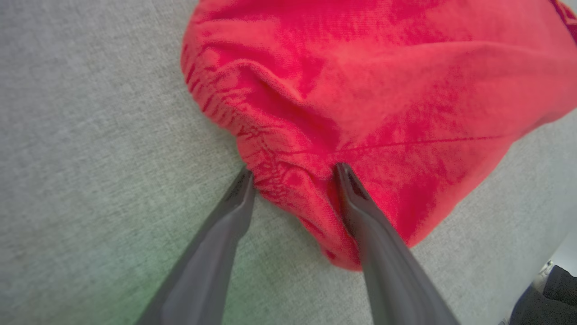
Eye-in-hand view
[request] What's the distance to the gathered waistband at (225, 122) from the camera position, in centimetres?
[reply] It's 9.1 centimetres away.
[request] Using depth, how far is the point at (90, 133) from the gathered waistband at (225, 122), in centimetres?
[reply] It comes to 5.0 centimetres.
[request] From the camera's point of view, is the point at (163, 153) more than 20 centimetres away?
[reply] No
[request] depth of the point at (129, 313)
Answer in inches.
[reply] It's roughly 3.0 inches from the lens.
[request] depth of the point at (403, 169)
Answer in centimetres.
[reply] Its depth is about 11.5 centimetres.
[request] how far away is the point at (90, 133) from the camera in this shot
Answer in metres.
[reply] 0.080 metres or so.
